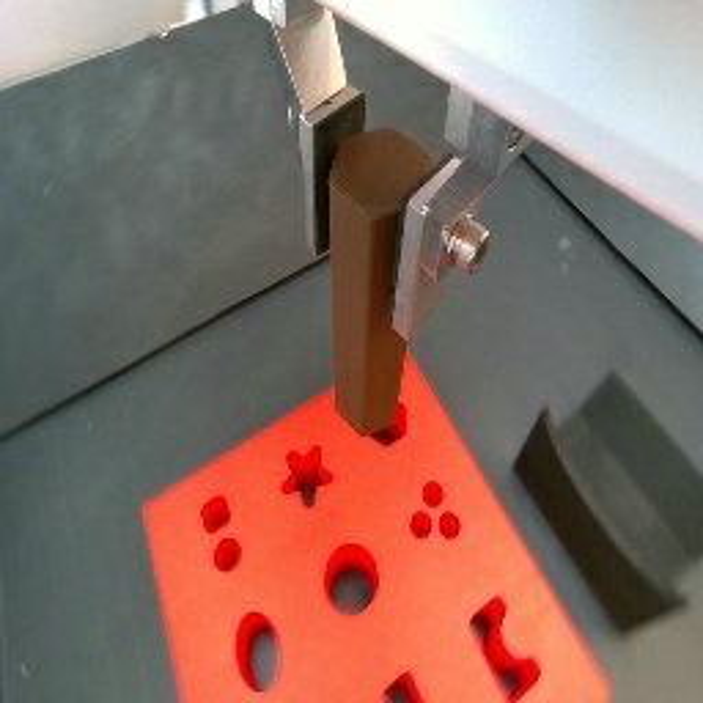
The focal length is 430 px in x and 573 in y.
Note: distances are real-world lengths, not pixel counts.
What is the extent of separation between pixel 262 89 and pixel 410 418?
295 mm

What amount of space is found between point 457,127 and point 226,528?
267 millimetres

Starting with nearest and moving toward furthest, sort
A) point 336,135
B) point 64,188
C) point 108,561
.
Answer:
point 336,135, point 108,561, point 64,188

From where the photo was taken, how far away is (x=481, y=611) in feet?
0.95

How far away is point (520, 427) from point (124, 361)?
0.38 metres

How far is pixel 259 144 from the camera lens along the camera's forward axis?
444mm

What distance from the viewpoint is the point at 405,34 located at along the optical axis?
0.267ft

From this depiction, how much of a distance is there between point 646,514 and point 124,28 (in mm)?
895

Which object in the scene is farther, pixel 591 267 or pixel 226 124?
pixel 591 267

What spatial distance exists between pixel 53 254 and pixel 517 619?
1.459ft

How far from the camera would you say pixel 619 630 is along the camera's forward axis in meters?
0.31

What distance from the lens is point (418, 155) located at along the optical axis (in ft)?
0.45

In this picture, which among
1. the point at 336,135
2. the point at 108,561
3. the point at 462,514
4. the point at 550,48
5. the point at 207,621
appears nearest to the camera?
the point at 550,48

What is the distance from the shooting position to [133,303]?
42.0 cm

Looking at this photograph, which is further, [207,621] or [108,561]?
[108,561]

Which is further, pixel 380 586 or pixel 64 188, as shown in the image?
pixel 64 188

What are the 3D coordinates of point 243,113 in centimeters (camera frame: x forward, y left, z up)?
(43.6, 10.2, 18.4)

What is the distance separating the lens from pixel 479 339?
1.431 feet

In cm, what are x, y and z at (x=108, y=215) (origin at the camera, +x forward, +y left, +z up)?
(40.5, 22.3, 9.9)

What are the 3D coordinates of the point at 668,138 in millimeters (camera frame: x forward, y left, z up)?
(59, -45, 22)

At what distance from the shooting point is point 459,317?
45.0 cm

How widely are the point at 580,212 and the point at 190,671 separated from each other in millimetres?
524

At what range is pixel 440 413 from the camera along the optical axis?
34.3 centimetres
